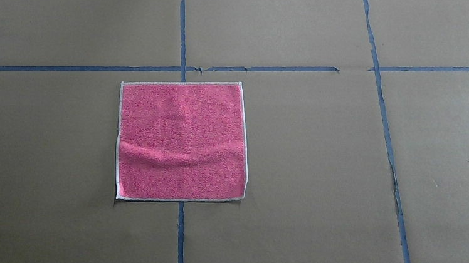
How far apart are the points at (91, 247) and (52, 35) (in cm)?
44.9
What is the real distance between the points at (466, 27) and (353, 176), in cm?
43.3
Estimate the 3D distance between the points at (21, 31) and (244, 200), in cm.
57.9
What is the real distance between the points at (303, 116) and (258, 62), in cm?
14.4
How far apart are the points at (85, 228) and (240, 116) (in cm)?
35.7
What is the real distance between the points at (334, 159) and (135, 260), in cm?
41.2
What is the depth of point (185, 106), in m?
0.856
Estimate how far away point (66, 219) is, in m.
0.790
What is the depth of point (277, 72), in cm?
89.8
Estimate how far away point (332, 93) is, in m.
0.884
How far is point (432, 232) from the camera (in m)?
0.788
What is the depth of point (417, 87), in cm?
88.7
